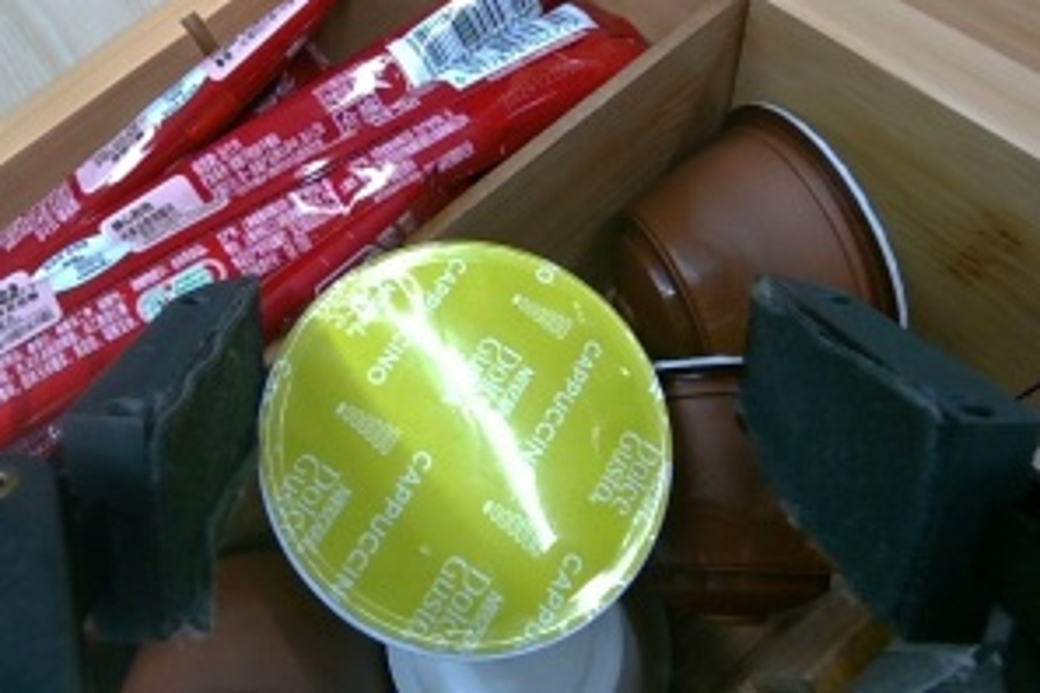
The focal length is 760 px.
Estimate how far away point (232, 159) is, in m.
0.131
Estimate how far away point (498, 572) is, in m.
0.091
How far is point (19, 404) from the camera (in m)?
0.106
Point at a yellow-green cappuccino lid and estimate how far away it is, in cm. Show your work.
Pixel: (467, 414)
Edge pixels: (260, 467), (670, 467)
Apparent span = 670 - 260 = 410 px
Physical span ~ 5.1 cm
Distance = focal length * physical span / apparent span = 760 * 5.1 / 410 = 9.5 cm
